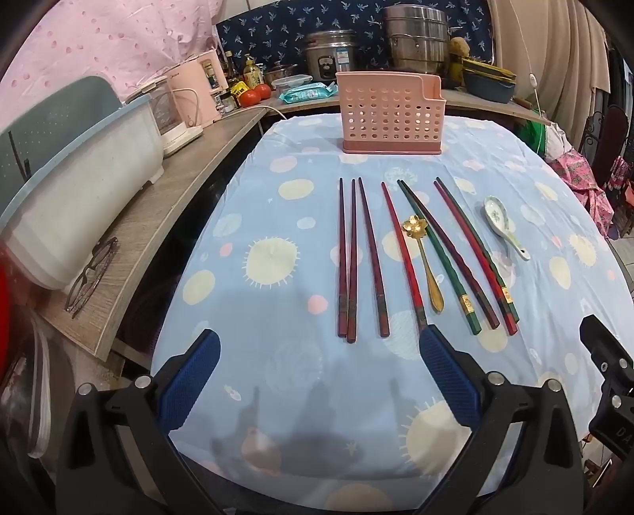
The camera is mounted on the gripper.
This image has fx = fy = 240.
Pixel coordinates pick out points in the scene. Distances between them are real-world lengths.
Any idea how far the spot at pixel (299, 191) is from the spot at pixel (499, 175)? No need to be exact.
Approx. 34cm.
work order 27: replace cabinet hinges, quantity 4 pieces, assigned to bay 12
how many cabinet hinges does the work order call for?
it calls for 4 pieces.
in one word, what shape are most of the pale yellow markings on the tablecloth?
circles
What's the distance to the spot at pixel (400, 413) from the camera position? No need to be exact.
Approx. 15cm.
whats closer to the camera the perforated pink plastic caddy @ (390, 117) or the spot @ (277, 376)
The spot @ (277, 376).
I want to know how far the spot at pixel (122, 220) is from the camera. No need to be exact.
Approx. 33cm.
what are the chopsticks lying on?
they're on a table covered with a light blue patterned cloth.
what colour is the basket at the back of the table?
light pink
